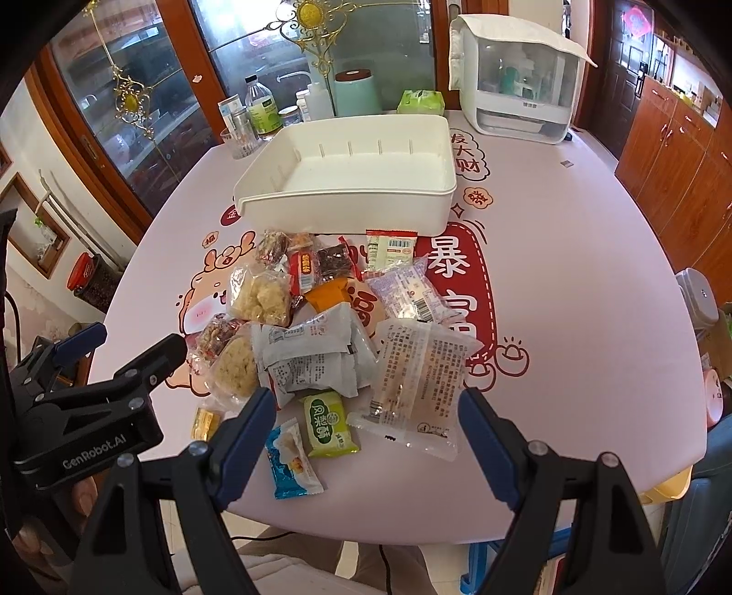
How far away does the spot at (455, 538) sit from the point where this was shot in centimetres? No need to be exact. Answer: approximately 20 cm
Using depth, how far is the spot at (593, 372) from the spot at (418, 139) in centimetres? No need to be exact. Answer: approximately 47 cm
By what amount is the spot at (396, 292) deeper than the spot at (160, 347) in centimetres? No need to be exact. Answer: approximately 17 cm
